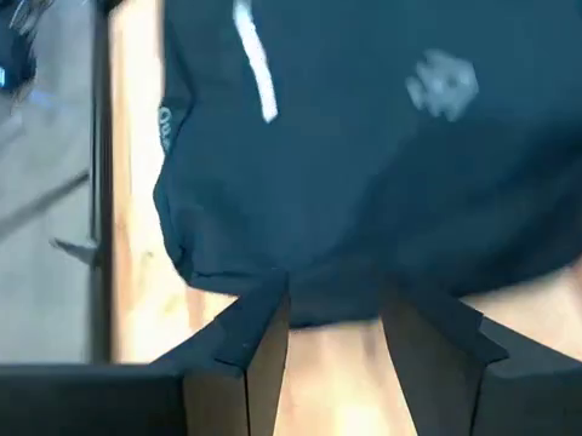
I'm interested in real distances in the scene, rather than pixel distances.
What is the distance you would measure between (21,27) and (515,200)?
13.990ft

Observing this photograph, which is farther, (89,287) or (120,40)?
(120,40)

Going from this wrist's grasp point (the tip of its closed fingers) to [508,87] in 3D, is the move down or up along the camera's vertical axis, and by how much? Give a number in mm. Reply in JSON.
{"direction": "up", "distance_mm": 85}

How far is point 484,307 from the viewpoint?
0.861ft

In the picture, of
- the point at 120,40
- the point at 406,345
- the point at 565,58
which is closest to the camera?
the point at 406,345

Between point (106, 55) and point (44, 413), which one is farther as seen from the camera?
point (106, 55)

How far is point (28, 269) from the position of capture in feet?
7.484

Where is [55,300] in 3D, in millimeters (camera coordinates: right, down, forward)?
(-1236, 436, 2081)

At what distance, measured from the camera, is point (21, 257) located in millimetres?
2353

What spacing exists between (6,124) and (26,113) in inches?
9.18

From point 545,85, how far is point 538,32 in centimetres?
3.0

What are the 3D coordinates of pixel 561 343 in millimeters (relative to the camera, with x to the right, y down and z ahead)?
(168, 78, 235)

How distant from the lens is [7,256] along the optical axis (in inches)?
95.63

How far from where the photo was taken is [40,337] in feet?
6.735

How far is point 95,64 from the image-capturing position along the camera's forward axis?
59.9 cm

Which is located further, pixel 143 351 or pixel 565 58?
pixel 143 351

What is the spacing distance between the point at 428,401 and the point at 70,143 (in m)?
2.806

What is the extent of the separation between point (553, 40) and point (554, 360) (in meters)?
0.190

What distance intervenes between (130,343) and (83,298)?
88mm

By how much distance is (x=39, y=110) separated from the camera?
9.191 ft

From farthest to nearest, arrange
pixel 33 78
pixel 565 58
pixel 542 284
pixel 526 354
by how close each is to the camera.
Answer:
1. pixel 33 78
2. pixel 542 284
3. pixel 565 58
4. pixel 526 354

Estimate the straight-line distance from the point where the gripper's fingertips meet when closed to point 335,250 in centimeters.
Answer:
10.9

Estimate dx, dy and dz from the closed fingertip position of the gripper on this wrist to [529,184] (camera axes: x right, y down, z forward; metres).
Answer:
(0.109, -0.037, 0.087)

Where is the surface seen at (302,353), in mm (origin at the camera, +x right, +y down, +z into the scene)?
(10, 109, 316)

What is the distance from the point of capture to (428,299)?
8.2 centimetres

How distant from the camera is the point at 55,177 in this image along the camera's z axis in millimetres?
2430

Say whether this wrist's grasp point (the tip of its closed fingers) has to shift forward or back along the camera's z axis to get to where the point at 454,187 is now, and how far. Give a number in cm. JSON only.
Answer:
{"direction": "forward", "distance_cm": 9.4}
